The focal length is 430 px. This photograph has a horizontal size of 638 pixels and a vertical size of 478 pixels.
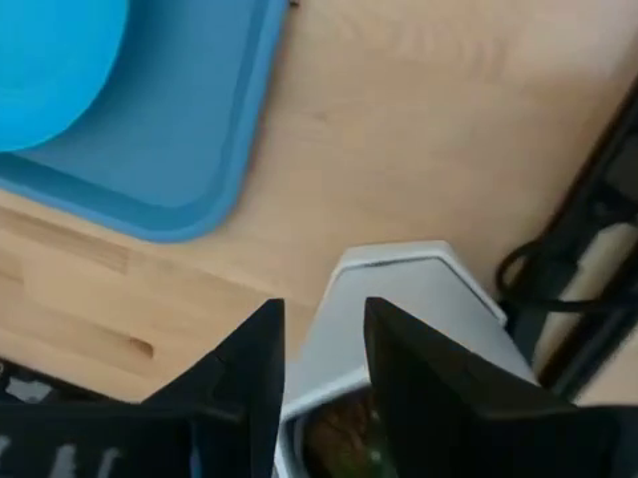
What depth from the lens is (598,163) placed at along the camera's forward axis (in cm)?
25.1

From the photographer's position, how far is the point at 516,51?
243 mm

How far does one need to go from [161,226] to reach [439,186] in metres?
0.193

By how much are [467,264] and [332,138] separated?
0.126m

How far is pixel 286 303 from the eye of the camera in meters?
0.337

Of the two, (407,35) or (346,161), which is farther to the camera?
(346,161)

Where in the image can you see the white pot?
(412, 306)

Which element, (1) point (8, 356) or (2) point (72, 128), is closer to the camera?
(2) point (72, 128)

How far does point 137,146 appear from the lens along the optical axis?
0.963 feet

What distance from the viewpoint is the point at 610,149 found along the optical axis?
247 millimetres

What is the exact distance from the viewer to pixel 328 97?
0.868ft

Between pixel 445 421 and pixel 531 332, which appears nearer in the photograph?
pixel 445 421

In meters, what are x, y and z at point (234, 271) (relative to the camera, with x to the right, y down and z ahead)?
(-0.066, 0.025, 0.330)

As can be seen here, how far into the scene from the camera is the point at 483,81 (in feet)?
0.826

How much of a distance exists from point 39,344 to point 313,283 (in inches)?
11.31

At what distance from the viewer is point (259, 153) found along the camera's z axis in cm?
28.5

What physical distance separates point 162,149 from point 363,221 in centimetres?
14.8

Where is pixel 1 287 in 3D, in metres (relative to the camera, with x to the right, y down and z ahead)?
(-0.294, 0.045, 0.372)
